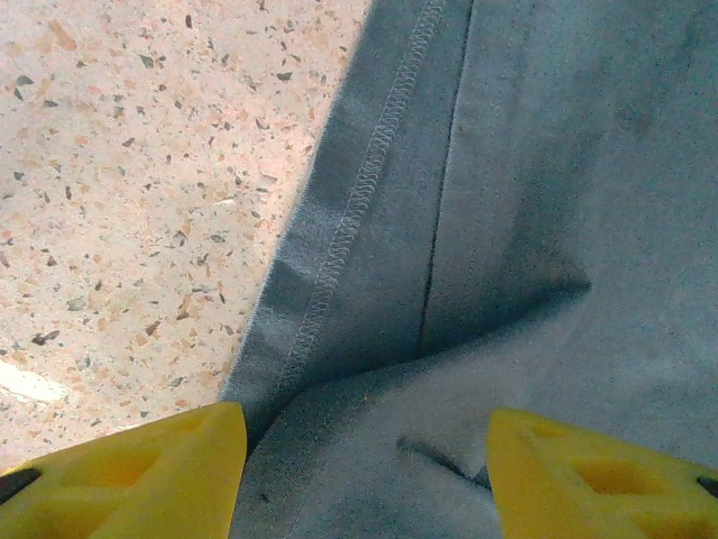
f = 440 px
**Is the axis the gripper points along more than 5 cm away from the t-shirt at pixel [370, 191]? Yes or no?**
no

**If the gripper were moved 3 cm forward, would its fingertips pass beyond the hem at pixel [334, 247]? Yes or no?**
no

